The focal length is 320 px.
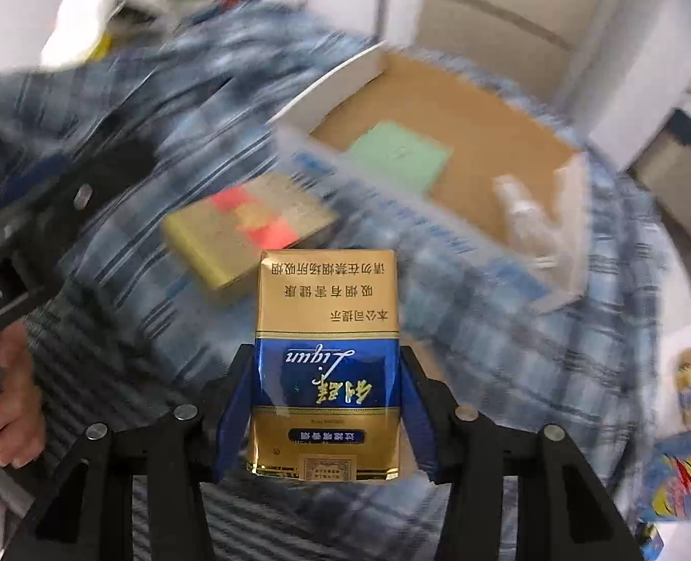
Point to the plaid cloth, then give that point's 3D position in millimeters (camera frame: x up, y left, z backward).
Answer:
(518, 350), at (-48, -120, -191)

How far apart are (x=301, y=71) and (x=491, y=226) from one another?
0.835 feet

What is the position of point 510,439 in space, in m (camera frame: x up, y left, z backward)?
(-0.043, -0.045, -0.068)

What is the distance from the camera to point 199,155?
0.722ft

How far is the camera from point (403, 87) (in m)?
0.290

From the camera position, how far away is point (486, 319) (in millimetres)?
198

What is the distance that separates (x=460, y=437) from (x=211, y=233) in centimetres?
14.1

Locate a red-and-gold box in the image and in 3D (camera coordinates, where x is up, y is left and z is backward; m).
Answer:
(249,229), at (0.027, 0.050, -0.158)

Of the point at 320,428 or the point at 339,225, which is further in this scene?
the point at 339,225

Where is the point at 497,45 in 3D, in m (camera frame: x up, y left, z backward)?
(0.754, -0.518, -0.723)

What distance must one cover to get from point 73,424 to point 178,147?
21.5cm

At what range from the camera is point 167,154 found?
20.5 cm

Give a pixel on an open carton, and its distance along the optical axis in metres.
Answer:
(477, 135), 0.270 metres

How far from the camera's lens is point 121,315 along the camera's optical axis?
6.61 inches

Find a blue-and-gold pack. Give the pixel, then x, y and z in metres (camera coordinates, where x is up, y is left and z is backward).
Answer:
(327, 360), at (-0.027, 0.006, -0.106)

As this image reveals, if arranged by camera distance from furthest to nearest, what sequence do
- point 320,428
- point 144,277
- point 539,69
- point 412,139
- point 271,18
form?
point 539,69 → point 271,18 → point 412,139 → point 144,277 → point 320,428

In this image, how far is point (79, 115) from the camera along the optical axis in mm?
191

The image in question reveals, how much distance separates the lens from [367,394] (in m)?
0.103

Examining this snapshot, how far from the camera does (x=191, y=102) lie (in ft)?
0.824

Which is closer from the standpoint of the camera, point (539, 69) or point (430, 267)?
point (430, 267)

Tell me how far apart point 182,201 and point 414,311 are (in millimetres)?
188
